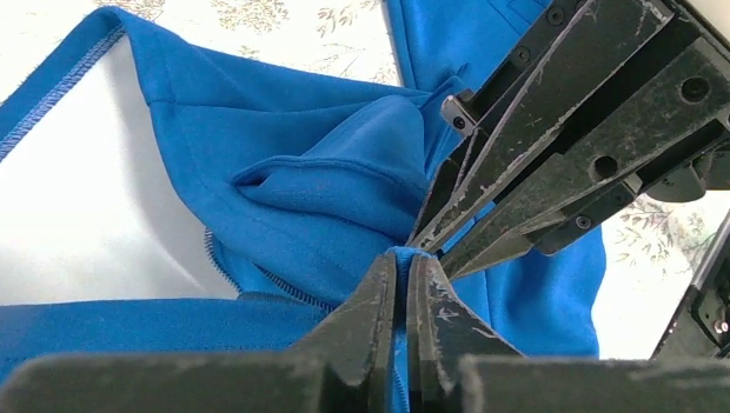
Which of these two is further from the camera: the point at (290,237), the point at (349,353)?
The point at (290,237)
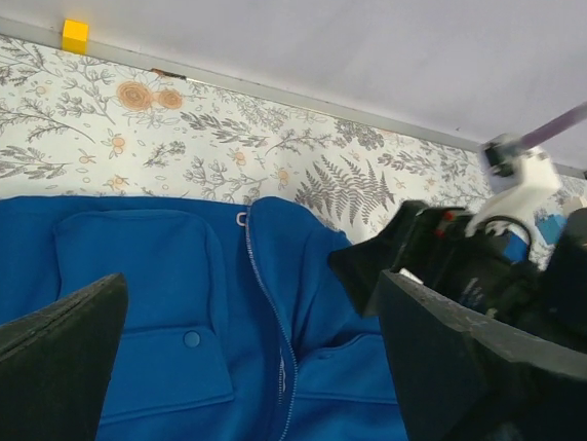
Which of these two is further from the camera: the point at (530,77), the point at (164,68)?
The point at (530,77)
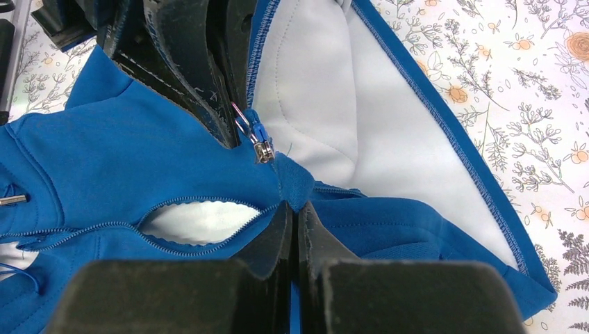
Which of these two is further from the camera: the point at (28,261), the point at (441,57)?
The point at (441,57)
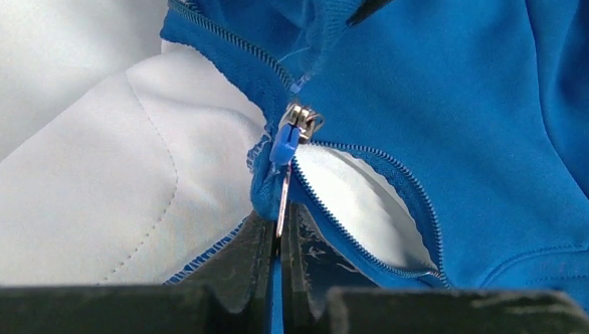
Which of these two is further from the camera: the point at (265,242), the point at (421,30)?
The point at (421,30)
